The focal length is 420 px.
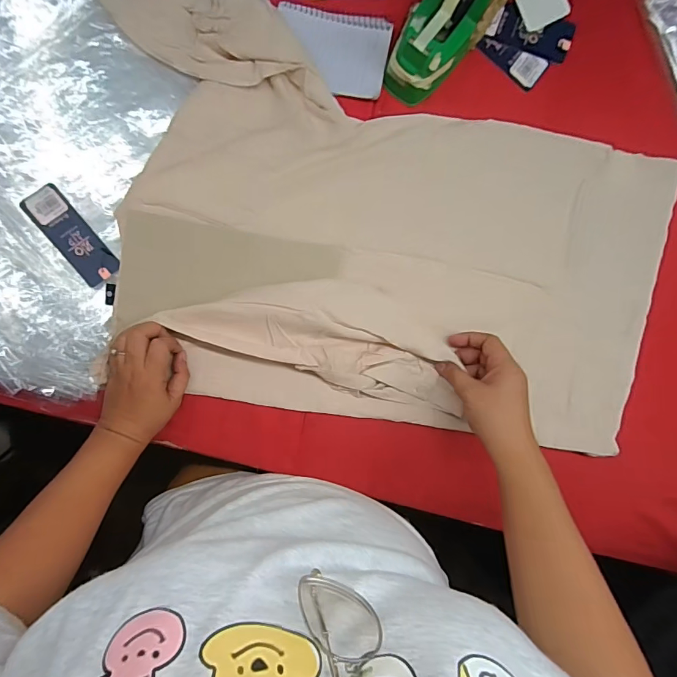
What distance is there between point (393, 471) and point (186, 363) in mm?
302

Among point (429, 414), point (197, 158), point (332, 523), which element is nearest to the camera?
point (332, 523)

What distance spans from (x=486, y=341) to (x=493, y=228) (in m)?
0.152

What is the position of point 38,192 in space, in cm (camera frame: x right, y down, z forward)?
(-34.5, -16.6, 45.1)

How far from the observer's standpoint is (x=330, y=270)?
0.528 m

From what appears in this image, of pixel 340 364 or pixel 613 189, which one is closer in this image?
pixel 340 364

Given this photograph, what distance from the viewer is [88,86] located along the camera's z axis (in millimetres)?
461

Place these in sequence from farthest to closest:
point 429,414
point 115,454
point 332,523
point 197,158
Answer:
point 429,414, point 197,158, point 115,454, point 332,523

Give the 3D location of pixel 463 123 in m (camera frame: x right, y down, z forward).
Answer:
(0.140, -0.247, 0.525)

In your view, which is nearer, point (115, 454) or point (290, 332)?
point (115, 454)

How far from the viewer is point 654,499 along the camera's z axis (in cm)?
63.9

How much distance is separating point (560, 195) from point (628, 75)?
14.9 cm

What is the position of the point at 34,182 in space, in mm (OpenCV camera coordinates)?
(-349, -178, 450)

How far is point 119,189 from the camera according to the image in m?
0.473

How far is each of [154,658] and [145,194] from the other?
17.80 inches

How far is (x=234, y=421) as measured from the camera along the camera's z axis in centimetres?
51.1

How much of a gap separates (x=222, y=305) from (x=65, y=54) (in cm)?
32.2

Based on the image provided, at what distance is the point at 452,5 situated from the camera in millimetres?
454

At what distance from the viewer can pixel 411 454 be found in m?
0.547

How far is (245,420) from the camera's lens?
1.686 ft

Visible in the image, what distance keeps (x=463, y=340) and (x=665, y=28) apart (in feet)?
1.344

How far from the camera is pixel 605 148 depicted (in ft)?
1.808

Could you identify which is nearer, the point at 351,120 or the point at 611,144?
the point at 351,120
